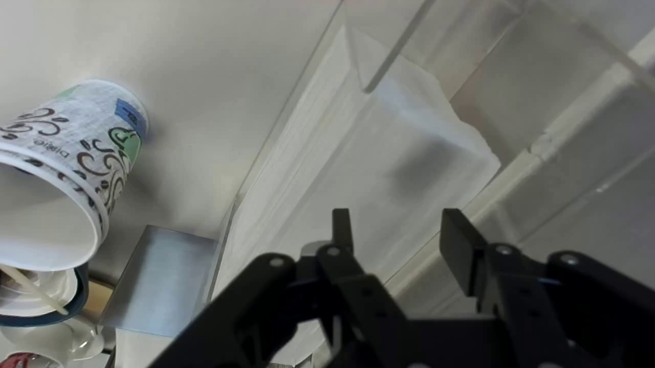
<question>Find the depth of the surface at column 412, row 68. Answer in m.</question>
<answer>0.260 meters</answer>
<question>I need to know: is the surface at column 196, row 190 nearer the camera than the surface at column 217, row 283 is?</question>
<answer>no</answer>
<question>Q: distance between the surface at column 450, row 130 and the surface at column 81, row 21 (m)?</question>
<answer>0.256 meters</answer>
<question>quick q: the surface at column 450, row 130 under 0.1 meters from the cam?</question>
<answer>no</answer>
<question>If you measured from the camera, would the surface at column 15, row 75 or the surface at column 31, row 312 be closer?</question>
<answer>the surface at column 15, row 75</answer>
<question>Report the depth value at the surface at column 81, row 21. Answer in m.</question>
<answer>0.256 meters</answer>
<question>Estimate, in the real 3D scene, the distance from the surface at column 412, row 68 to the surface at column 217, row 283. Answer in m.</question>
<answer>0.207 meters</answer>
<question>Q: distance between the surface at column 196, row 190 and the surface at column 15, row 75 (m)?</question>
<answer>0.156 meters</answer>
